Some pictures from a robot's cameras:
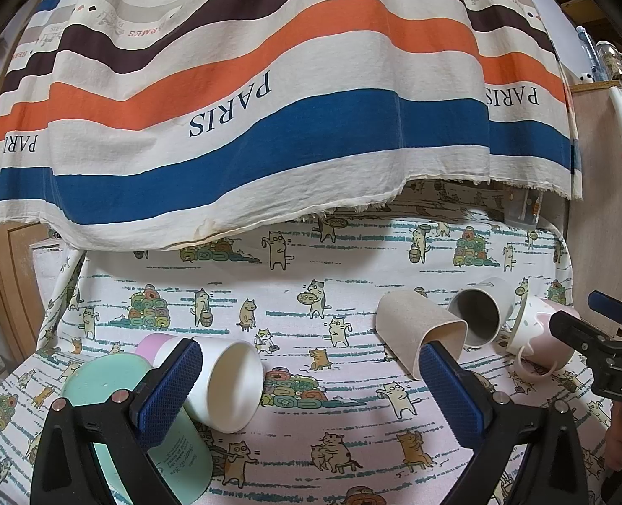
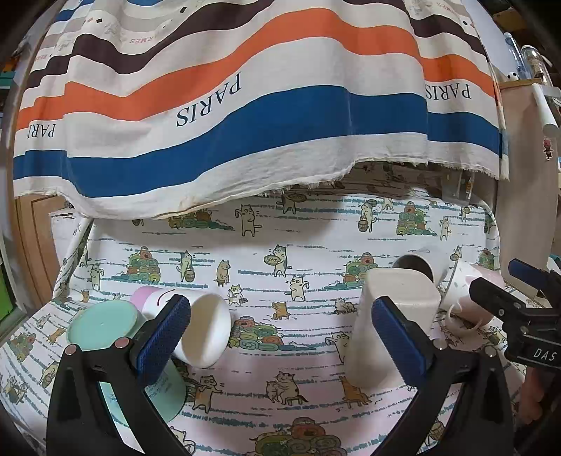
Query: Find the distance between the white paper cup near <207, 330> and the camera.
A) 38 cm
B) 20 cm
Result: B) 20 cm
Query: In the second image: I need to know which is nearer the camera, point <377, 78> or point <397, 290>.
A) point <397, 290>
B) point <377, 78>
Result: A) point <397, 290>
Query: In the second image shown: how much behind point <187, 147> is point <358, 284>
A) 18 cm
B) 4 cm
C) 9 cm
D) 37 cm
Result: C) 9 cm
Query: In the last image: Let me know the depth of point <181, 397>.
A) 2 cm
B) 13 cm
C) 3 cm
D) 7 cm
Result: B) 13 cm
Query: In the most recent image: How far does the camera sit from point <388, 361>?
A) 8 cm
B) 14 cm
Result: B) 14 cm
